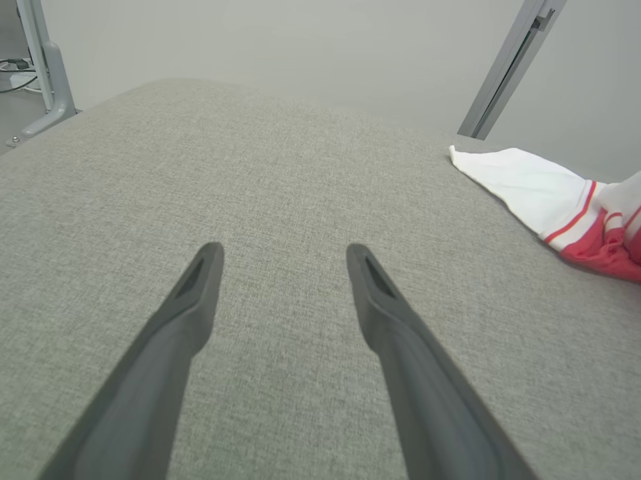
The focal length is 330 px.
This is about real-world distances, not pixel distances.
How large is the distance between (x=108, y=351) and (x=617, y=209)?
35.1 centimetres

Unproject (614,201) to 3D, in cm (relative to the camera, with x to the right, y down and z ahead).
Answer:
(23.2, -3.1, 26.8)

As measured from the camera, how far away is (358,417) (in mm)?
140

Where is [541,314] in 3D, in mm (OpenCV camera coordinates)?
(126, 43, 196)

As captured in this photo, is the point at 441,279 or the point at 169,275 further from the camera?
the point at 441,279

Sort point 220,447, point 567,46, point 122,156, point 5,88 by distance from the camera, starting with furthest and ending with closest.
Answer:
1. point 5,88
2. point 567,46
3. point 122,156
4. point 220,447

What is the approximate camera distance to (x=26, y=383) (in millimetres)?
123

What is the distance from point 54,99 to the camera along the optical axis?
0.816 meters

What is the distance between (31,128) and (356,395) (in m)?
1.027

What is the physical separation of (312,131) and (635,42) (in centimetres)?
63.9

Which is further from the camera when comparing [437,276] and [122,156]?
[122,156]

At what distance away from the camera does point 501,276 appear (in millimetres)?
212

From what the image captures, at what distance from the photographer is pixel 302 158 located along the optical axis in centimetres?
27.3

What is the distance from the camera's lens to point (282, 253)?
7.52 inches

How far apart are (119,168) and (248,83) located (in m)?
0.550

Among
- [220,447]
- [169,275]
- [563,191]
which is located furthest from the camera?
[563,191]

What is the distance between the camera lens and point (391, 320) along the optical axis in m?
0.077

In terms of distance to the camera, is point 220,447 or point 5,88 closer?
point 220,447

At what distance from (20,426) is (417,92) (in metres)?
0.719

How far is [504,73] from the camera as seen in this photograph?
2.012 ft

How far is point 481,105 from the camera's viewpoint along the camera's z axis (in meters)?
0.652

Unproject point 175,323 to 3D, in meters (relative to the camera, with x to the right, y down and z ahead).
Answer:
(-0.033, 0.019, 0.073)
